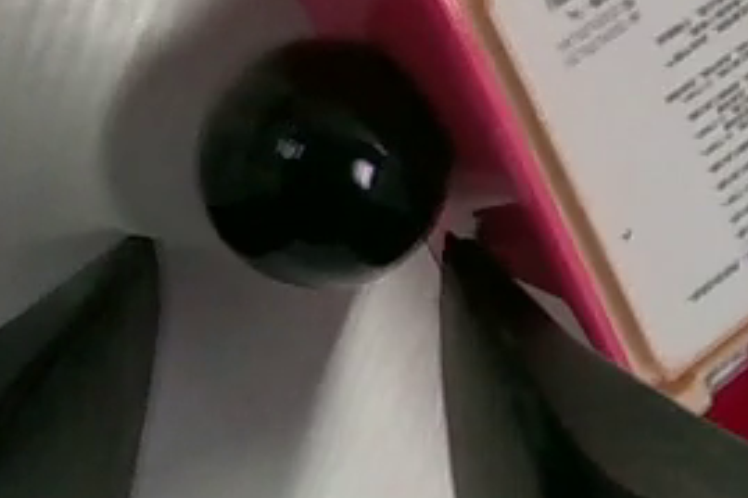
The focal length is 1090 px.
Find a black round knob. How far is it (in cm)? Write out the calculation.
Location: (323, 171)
Opposite edges: (238, 81), (409, 252)
Size in pixels = √((409 - 238)² + (252 - 81)²) = 242 px
True size ≈ 2.7 cm
Distance from the camera = focal length · true size / size in pixels = 1090 · 2.7 / 242 = 12.2 cm
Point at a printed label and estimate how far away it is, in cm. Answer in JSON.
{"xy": [738, 48], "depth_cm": 12.7}
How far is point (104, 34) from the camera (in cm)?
14.0
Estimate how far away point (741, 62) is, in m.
0.13
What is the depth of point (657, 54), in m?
0.12
